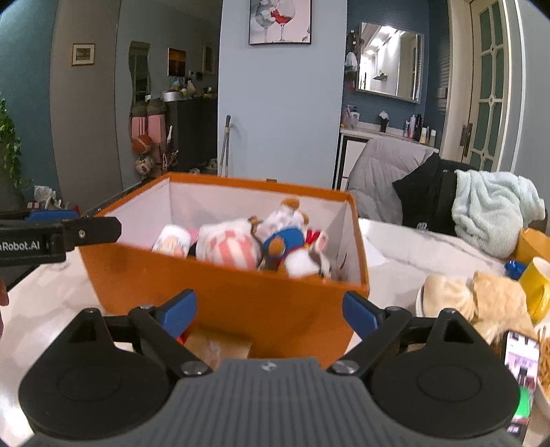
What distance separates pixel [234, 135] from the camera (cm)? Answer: ~182.5 centimetres
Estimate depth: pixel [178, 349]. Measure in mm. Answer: ~64 millimetres
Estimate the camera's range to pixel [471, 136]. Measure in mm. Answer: ~1277 millimetres
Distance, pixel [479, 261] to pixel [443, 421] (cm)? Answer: ~55.2 centimetres
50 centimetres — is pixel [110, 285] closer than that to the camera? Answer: Yes
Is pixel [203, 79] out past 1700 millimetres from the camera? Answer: Yes
